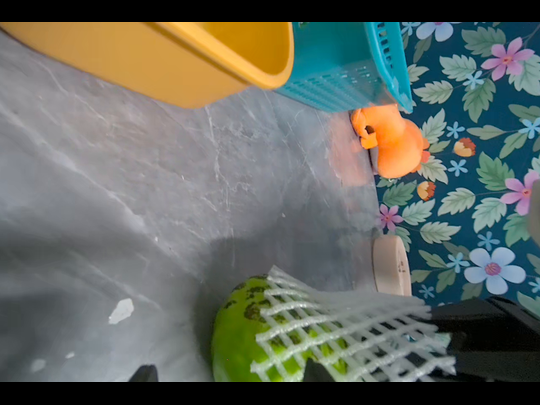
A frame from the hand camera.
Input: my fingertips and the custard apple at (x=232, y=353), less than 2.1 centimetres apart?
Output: No
